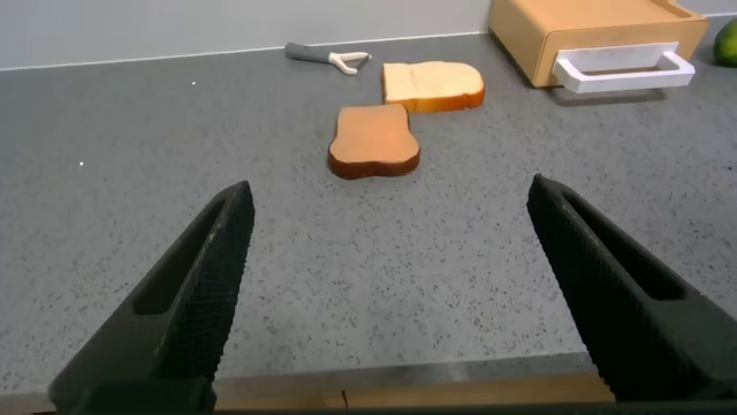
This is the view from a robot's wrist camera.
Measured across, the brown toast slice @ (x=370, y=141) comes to 9 cm.
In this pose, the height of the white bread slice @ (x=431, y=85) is 2 cm.
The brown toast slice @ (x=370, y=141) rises 2 cm from the counter.
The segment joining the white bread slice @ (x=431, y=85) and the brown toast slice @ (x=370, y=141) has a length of 14 cm.
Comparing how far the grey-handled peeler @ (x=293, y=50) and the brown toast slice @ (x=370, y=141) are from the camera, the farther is the grey-handled peeler.
